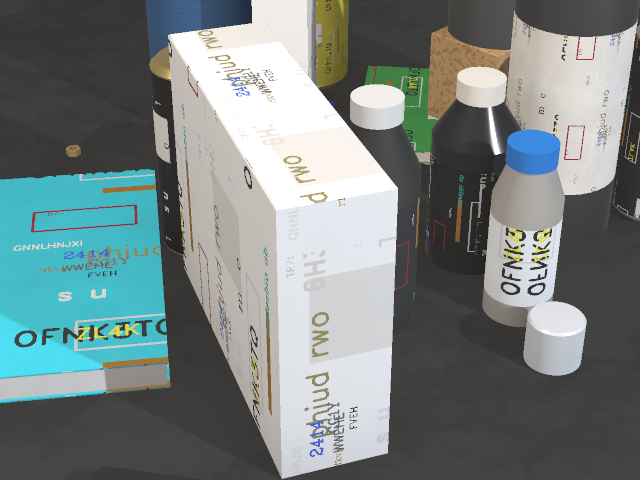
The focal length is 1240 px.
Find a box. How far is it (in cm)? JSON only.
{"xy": [286, 245], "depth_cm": 56.4}
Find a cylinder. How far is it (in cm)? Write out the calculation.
Pixel: (554, 338)
Opposite edges: (550, 374), (558, 302)
Size in the image = sqrt((558 - 550)**2 + (374 - 302)**2) = 72 px
Physical size ~ 4.2 cm
Distance from the camera = focal length * physical size / size in the image = 1240 * 4.2 / 72 = 72.3 cm
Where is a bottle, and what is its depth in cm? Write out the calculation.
Pixel: (467, 170)
Opposite edges: (441, 267), (492, 68)
Size in the image = sqrt((492 - 441)**2 + (267 - 68)**2) = 205 px
Physical size ~ 13.2 cm
Distance from the camera = focal length * physical size / size in the image = 1240 * 13.2 / 205 = 79.8 cm
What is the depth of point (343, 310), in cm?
59.5
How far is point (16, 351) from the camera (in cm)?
70.1
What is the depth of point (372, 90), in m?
0.689
